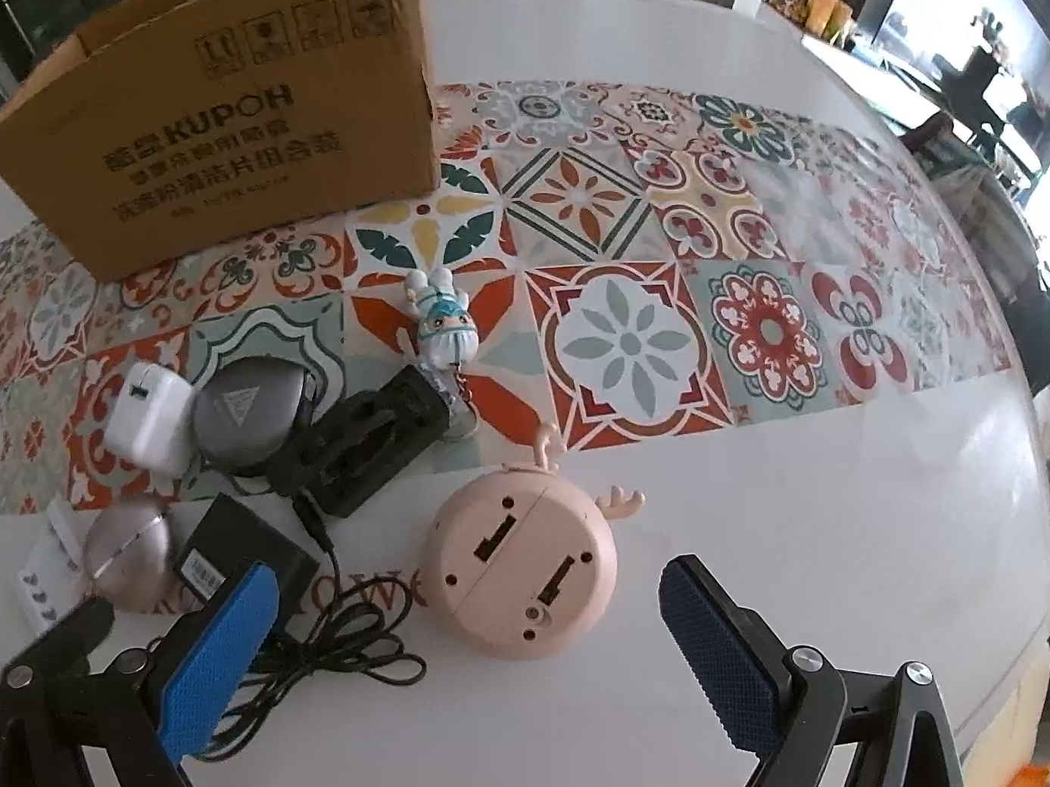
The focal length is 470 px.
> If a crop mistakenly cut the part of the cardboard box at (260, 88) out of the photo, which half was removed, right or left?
Left
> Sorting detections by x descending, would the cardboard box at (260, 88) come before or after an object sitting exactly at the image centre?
After
